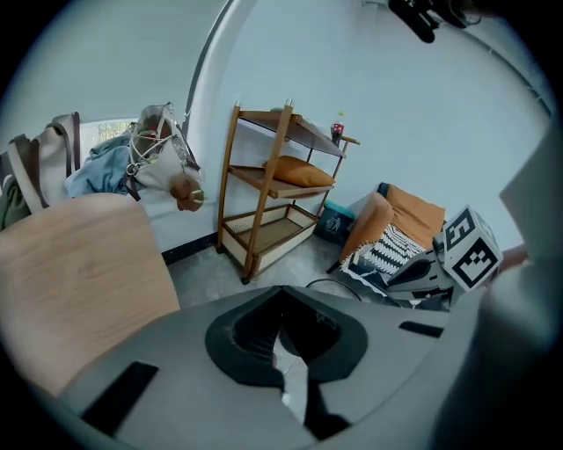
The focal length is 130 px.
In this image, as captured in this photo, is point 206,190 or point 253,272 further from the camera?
point 253,272

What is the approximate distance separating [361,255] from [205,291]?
72.1cm

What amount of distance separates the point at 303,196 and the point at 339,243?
0.751 metres

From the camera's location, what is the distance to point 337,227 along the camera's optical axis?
104.8cm

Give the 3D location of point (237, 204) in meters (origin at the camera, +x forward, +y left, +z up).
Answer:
(0.710, 0.234, 0.105)

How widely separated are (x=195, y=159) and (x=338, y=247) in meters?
1.154

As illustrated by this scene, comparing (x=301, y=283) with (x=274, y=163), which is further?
(x=301, y=283)

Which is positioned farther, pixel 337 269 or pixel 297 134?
pixel 337 269

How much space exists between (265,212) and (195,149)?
21.84 inches

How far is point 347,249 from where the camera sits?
0.658 m

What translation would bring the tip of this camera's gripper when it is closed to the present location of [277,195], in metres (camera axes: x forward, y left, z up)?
(0.276, 0.014, 0.135)

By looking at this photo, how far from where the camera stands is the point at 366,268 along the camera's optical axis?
0.562m

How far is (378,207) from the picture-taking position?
505 mm

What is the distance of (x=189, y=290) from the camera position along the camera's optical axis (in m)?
0.474

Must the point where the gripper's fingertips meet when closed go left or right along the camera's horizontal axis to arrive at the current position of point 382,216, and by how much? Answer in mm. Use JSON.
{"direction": "right", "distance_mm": 433}

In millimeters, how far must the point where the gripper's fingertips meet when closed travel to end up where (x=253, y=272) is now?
505

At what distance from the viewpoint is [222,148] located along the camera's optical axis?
45.2cm

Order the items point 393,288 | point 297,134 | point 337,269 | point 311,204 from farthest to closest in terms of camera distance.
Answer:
1. point 311,204
2. point 337,269
3. point 297,134
4. point 393,288

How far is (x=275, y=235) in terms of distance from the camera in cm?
92.0

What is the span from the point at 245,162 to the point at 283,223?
1.935 ft

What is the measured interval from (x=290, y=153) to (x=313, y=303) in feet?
2.975

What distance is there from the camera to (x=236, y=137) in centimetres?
49.6

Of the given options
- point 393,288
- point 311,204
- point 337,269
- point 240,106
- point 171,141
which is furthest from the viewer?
point 311,204

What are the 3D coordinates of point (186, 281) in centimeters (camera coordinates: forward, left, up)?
(49.9, 42.0, -26.3)

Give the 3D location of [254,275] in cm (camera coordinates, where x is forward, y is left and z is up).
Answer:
(58.5, 11.5, -24.1)

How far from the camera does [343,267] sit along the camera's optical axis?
1.945ft

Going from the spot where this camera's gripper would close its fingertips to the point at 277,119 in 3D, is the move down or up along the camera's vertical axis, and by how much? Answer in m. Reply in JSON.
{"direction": "up", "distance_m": 0.340}
